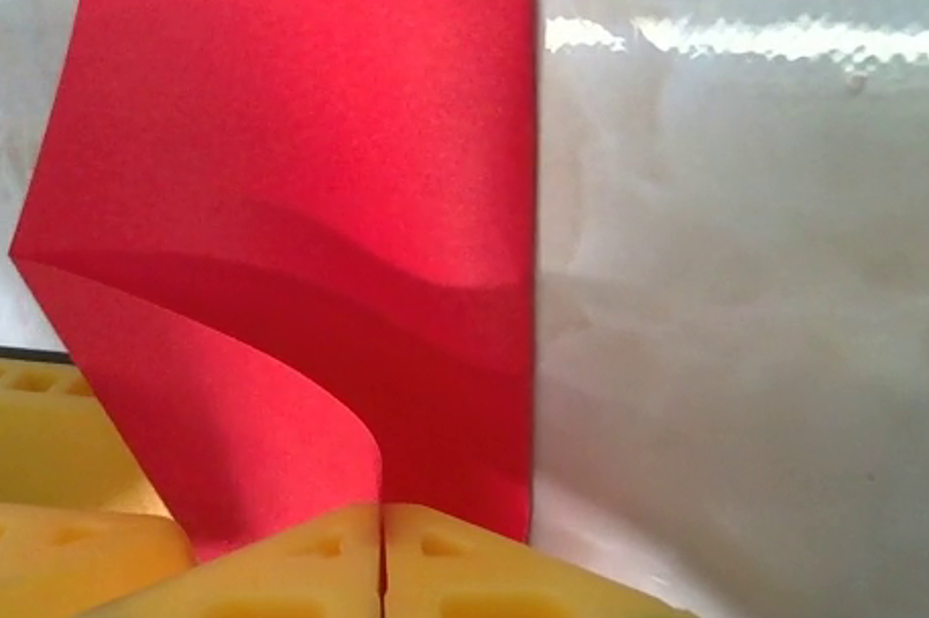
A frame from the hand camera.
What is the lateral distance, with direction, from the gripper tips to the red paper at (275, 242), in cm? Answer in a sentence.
The lateral shift required before the jaws line up with the red paper at (275, 242) is 1.6 centimeters to the left.

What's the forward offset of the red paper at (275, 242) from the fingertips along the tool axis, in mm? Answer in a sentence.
Only counting the approach direction, the red paper at (275, 242) is forward of the fingertip plane by 39 millimeters.

